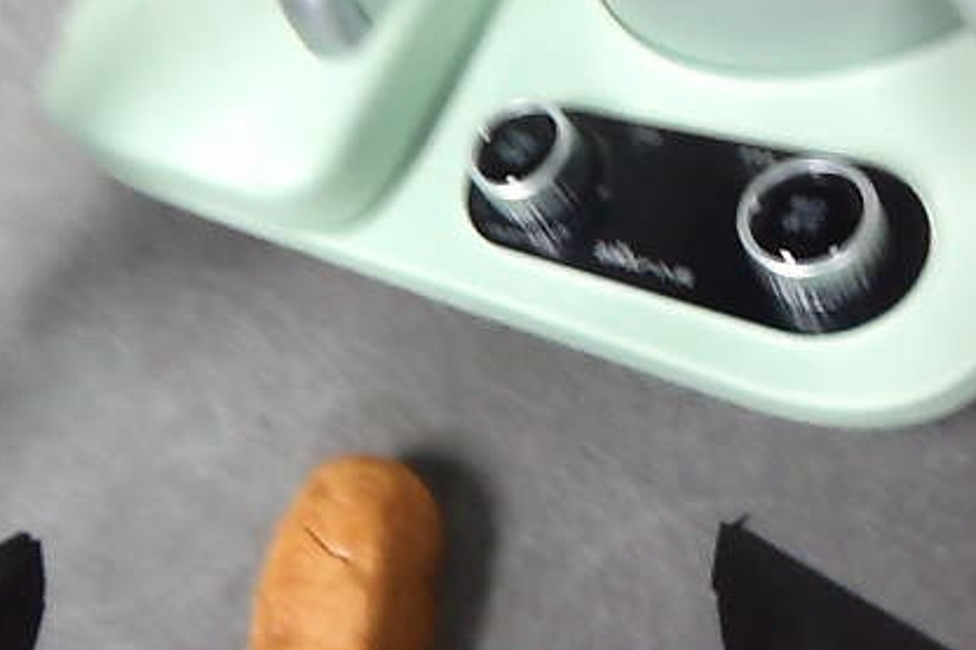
If you tore the picture into two strips with a vertical tear separating the knob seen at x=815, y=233 from the potato, which strip would the knob be on, the right or left strip?
a: right
b: left
a
In a selfie-style mirrored version of this photo, is the knob on the right side?
a: no
b: yes
a
